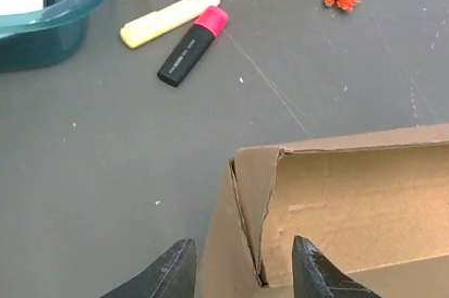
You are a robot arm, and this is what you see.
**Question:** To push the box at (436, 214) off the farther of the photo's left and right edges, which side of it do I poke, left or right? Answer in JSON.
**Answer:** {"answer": "right"}

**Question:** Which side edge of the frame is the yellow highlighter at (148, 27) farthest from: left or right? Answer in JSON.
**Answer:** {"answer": "right"}

